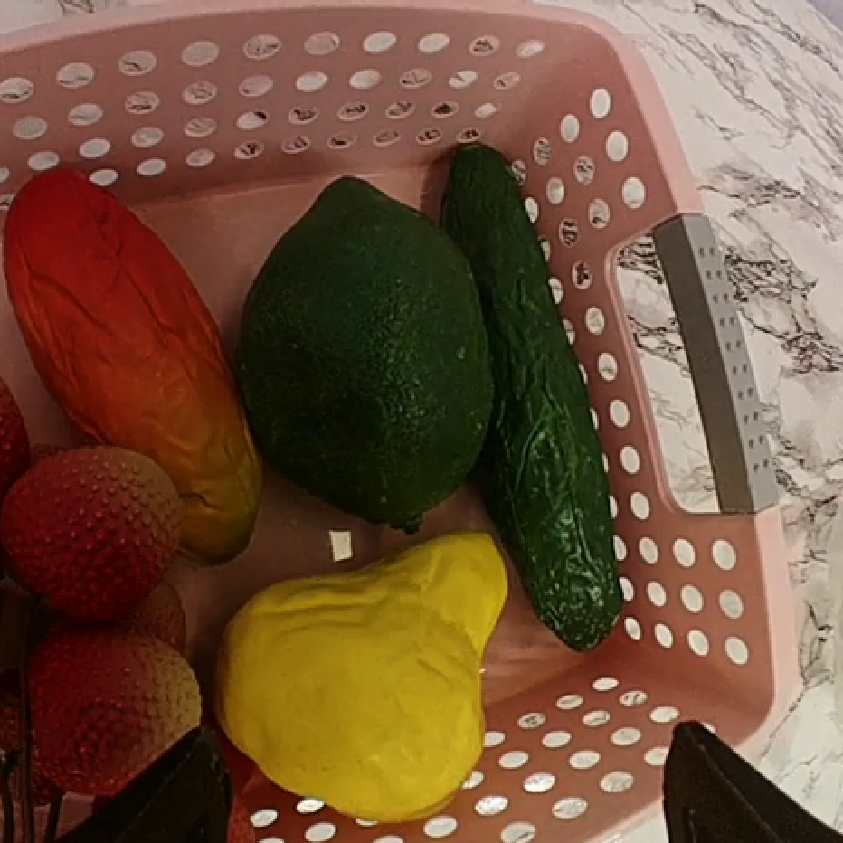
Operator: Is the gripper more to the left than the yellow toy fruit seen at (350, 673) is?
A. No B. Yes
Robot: A. No
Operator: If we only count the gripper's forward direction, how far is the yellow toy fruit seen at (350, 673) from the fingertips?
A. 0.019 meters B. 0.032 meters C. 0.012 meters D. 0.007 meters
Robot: B. 0.032 meters
